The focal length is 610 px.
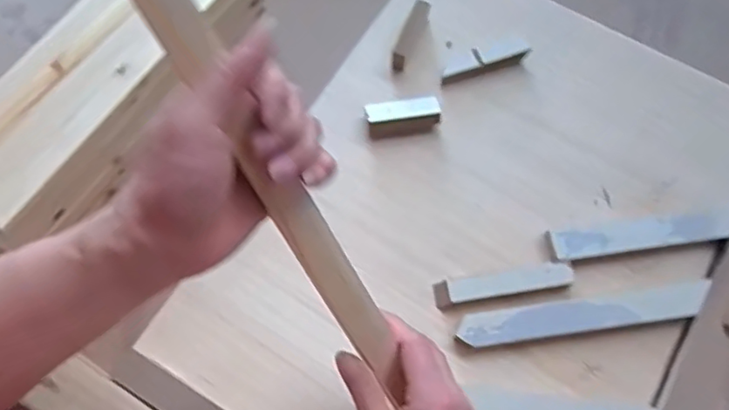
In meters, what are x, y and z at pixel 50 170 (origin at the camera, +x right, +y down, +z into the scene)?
(-0.267, -0.029, 0.521)

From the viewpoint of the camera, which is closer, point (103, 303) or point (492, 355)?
point (103, 303)

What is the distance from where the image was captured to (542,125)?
648mm

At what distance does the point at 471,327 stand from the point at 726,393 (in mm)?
260

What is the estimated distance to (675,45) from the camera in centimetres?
70.1

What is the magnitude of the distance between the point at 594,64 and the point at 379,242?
0.296 metres

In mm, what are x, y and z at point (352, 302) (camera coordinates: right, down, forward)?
(-8, 68, 431)

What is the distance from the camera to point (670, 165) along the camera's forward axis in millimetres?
608

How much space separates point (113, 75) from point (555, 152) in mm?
439

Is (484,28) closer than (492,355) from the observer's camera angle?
No

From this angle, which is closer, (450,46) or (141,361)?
(141,361)

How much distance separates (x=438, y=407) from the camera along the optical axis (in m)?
0.411

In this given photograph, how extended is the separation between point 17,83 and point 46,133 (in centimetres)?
6.1

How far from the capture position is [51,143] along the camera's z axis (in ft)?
1.747

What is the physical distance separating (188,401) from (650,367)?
16.51 inches

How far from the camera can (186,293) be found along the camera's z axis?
1.906 ft

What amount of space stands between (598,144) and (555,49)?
4.53 inches

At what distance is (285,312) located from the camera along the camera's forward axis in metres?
0.592

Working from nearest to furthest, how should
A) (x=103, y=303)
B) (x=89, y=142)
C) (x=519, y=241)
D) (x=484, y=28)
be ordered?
(x=103, y=303) < (x=89, y=142) < (x=519, y=241) < (x=484, y=28)

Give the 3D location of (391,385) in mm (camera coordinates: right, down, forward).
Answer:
(19, 128, 435)

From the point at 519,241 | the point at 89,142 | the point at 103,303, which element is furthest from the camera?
the point at 519,241

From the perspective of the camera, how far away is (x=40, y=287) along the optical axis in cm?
32.5

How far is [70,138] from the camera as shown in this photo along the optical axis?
1.752ft
